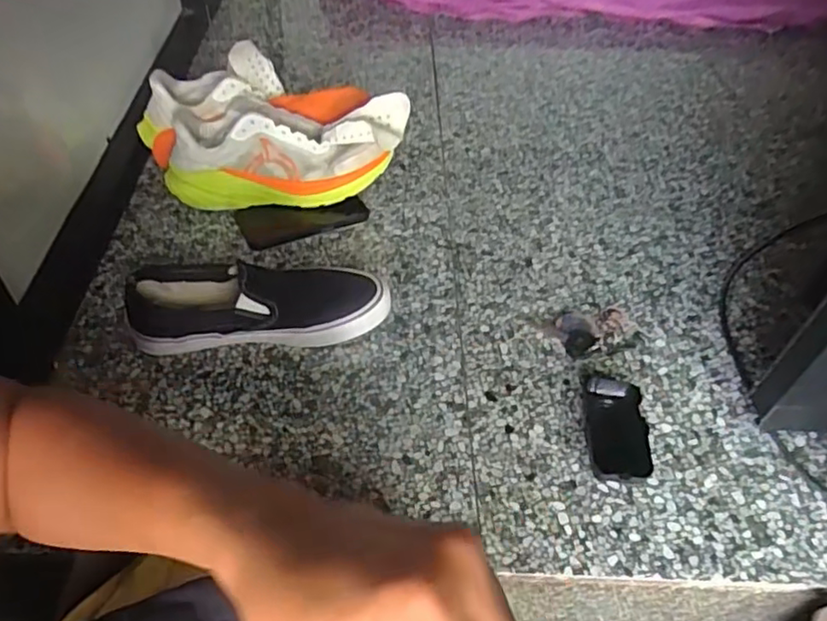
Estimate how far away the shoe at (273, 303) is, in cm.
65.2
